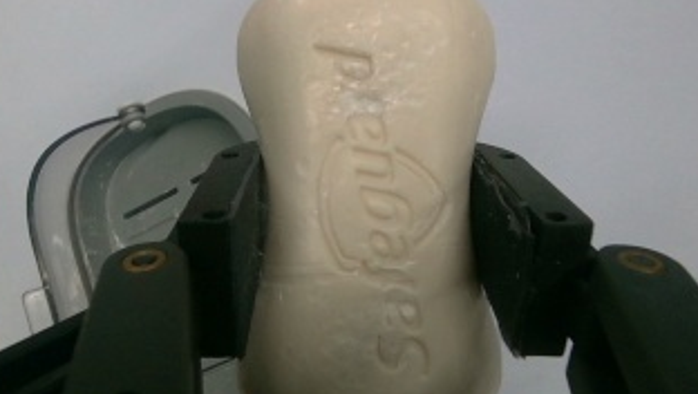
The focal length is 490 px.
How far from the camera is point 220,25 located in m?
0.227

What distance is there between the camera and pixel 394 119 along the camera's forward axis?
0.081 m

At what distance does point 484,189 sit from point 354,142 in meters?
0.025

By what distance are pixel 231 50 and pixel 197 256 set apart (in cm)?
17.4

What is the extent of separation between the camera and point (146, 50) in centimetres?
22.4

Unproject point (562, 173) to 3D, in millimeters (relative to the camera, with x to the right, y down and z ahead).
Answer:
(95, -10, 218)

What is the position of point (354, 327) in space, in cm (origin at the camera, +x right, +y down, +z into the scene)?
(0.1, 2.1, 7.9)

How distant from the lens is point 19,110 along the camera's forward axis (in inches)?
8.50

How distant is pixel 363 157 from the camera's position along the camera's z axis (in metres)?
0.081

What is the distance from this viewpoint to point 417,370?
7.9cm

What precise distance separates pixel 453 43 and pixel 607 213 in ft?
0.548

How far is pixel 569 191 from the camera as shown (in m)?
0.216

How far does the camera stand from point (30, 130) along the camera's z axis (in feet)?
0.703

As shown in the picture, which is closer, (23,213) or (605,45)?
(23,213)

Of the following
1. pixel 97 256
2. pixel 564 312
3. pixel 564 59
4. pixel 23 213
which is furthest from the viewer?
pixel 564 59

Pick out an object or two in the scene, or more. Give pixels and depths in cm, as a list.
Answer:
- grey soap dish [121, 193]: 18.3 cm

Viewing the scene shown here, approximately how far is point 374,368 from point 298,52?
53mm

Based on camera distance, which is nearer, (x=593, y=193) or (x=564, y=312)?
(x=564, y=312)
